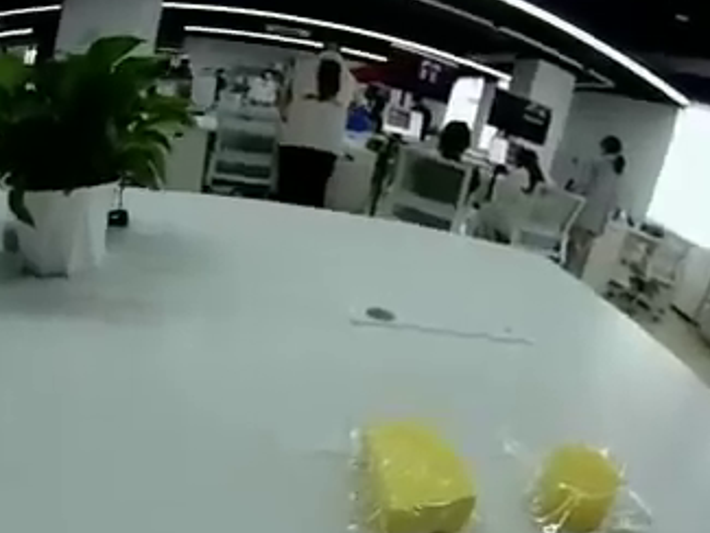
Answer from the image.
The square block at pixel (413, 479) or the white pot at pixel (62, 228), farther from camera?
The white pot
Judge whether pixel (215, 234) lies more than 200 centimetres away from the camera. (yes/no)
No
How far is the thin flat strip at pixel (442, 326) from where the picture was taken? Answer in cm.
Roughly 66.6 centimetres
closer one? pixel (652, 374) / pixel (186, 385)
Pixel (186, 385)
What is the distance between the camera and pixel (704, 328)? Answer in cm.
Roughly 389.6 centimetres
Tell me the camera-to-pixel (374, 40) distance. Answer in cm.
Roughly 638.7 centimetres
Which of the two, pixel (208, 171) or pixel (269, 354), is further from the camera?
Pixel (208, 171)
